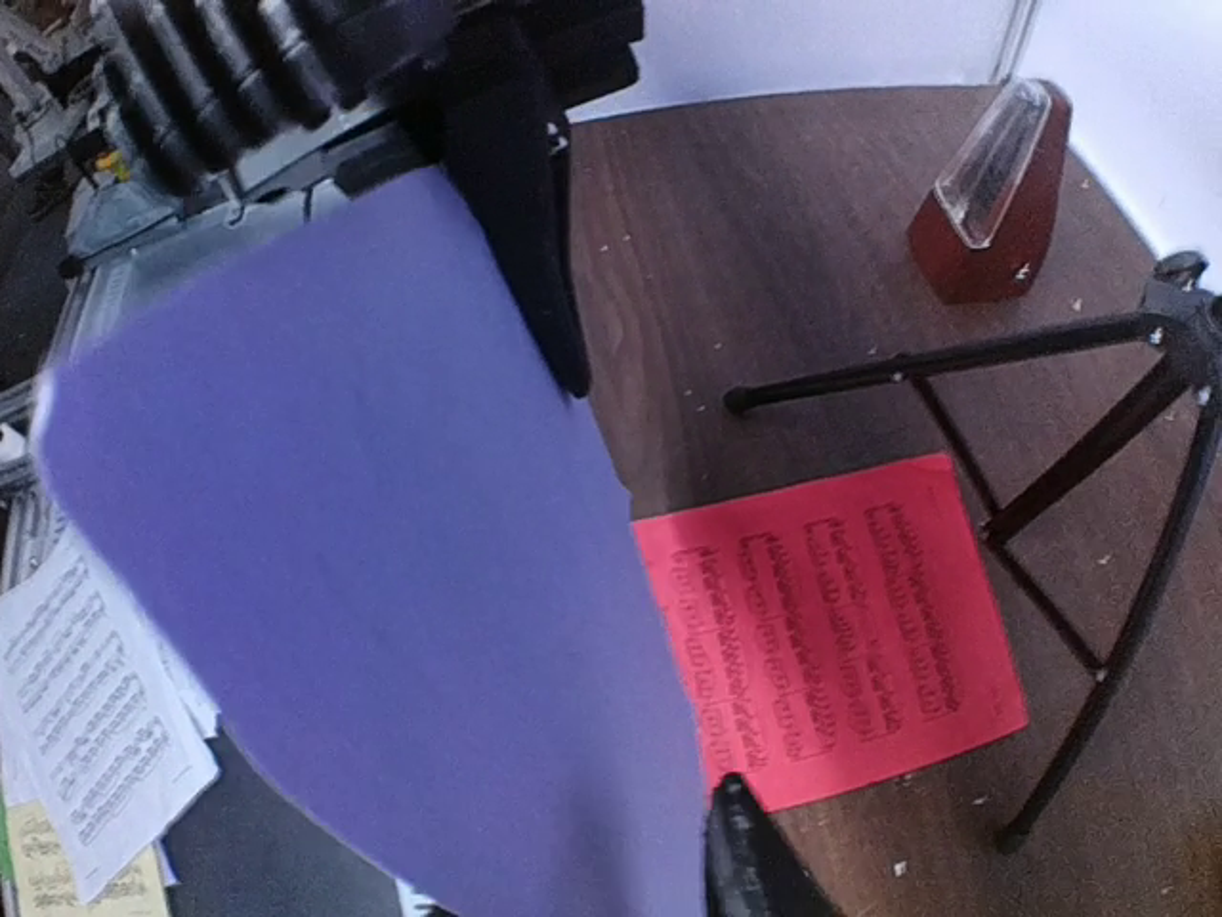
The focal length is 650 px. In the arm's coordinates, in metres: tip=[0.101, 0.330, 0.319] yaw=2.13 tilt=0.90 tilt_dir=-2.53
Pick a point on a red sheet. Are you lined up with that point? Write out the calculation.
Red sheet: pixel (837, 639)
Spot straight below the gripper: (665, 777)
Offset right in the image ≈ 0.115 m
Offset up in the image ≈ 0.082 m
Image right, in the arm's axes = (cos(yaw), sin(yaw)) = (cos(2.13), sin(2.13)) = (-0.531, 0.848)
Image up, in the arm's axes = (-sin(yaw), cos(yaw)) = (-0.848, -0.531)
Move = offset right × image right + offset up × image up = 0.115 × (-0.531, 0.848) + 0.082 × (-0.848, -0.531) = (-0.131, 0.054) m
Goal = tip + move = (0.101, 0.330) + (-0.131, 0.054) = (-0.030, 0.384) m
Distance to move = √((-0.131)² + 0.054²) = 0.142 m
Lined up (within 0.02 m)? 0.142 ≥ 0.02, so no
